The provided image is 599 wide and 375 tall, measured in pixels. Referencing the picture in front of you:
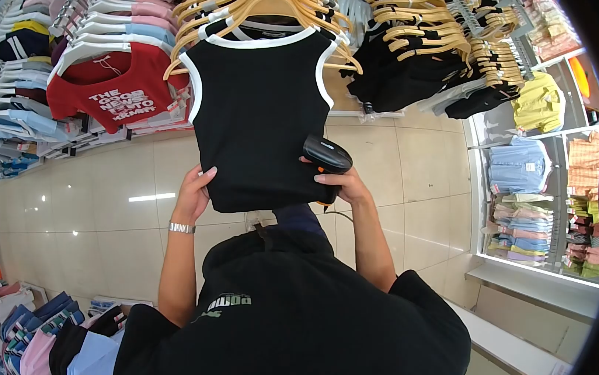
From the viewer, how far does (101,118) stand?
0.521 meters

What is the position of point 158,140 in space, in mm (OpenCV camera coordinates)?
(-884, -312, 1215)

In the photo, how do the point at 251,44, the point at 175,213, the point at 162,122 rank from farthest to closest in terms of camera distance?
the point at 162,122, the point at 175,213, the point at 251,44

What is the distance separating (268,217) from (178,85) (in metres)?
0.906

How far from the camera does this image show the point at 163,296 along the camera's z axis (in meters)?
0.349

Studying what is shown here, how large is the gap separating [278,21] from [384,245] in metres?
0.576

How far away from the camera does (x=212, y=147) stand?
41.9 centimetres

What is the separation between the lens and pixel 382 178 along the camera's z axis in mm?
1543

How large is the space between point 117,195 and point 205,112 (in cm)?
123.4

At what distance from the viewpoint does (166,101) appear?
629 millimetres

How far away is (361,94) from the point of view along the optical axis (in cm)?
79.1

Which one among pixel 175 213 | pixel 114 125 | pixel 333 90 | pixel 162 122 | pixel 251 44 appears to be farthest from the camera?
pixel 333 90

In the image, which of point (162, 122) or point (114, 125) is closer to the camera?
point (114, 125)

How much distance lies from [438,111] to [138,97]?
4.317ft

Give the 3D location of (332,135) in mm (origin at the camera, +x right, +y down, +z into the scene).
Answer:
(218, -334, 1422)

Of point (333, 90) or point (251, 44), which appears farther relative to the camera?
point (333, 90)

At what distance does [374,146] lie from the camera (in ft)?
4.945

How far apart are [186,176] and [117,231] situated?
3.890 feet

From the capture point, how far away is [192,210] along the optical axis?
42.2cm

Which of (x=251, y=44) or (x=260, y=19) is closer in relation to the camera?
(x=251, y=44)

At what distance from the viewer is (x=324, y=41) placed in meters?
0.378

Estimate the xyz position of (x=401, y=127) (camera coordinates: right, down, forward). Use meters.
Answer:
(0.777, -0.450, 1.541)

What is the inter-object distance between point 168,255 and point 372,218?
432 mm
